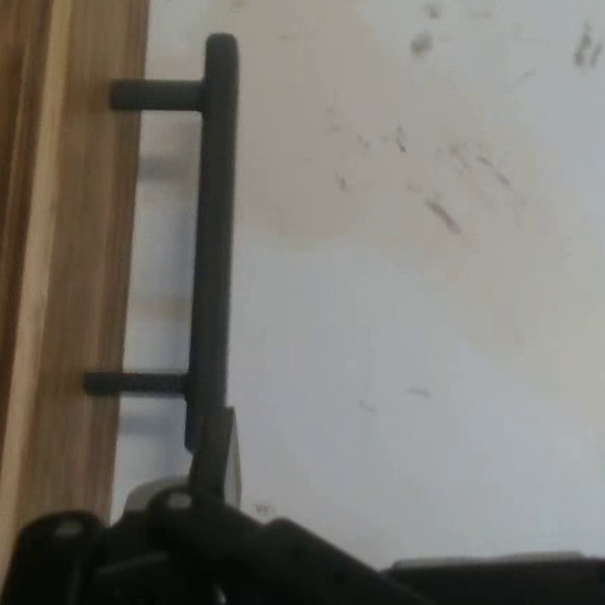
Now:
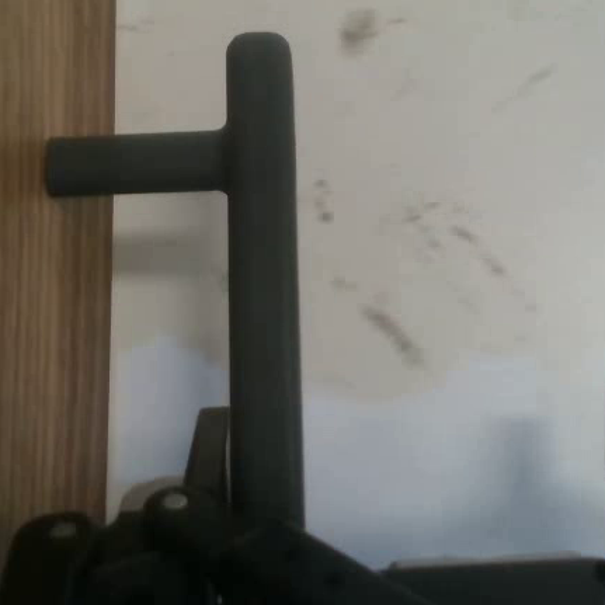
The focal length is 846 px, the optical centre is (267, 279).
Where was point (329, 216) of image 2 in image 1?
[401, 149]
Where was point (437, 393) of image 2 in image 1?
[462, 250]
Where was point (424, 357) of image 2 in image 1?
[455, 229]
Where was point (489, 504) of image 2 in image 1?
[490, 311]
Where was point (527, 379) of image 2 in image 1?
[514, 243]
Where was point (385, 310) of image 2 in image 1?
[433, 203]
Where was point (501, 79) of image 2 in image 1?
[505, 75]
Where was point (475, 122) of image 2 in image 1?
[489, 99]
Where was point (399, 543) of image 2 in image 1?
[437, 331]
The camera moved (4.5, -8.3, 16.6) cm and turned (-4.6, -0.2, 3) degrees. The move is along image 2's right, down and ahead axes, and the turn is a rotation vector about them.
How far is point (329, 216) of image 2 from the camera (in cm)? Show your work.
In image 1: (401, 149)
Lens distortion: small
Without the rotation = (401, 149) rotated by (4.6, 0.2, -3) degrees = (397, 71)
Parallax in y = 71 - 216 = -145 px
Pixels from centre = 71 - 279 = -208 px
Depth = (focal length × move down - pixels from centre × move ahead) / parallax = (846 × (-8.3) - (-208) × 16.6) / (-145) = (-7021.8 - (-3452.8)) / (-145) = -3569 / (-145) = 24.6 cm
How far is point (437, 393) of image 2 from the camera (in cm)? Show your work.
In image 1: (462, 250)
Lens distortion: small
Without the rotation = (462, 250) rotated by (4.6, 0.2, -3) degrees = (463, 171)
Parallax in y = 171 - 393 = -222 px
Pixels from centre = 171 - 279 = -108 px
Depth = (focal length × move down - pixels from centre × move ahead) / parallax = (846 × (-8.3) - (-108) × 16.6) / (-222) = (-7021.8 - (-1792.8)) / (-222) = -5229 / (-222) = 23.6 cm
